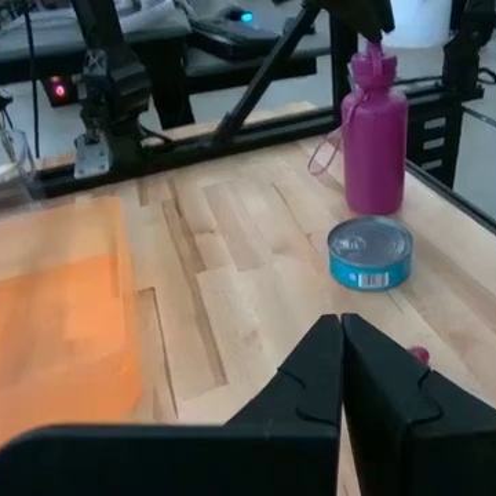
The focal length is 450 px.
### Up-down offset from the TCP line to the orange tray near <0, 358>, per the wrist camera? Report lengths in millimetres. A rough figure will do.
down by 173

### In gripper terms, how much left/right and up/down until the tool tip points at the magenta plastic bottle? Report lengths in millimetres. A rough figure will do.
right by 65, then up by 41

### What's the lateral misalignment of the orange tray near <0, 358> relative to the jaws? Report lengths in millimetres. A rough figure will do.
left by 283

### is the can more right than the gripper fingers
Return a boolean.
true

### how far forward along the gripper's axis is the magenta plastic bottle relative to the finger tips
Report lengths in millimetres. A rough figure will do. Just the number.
395

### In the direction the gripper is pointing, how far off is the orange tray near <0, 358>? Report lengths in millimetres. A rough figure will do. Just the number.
247

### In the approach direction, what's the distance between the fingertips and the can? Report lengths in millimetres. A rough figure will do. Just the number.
329

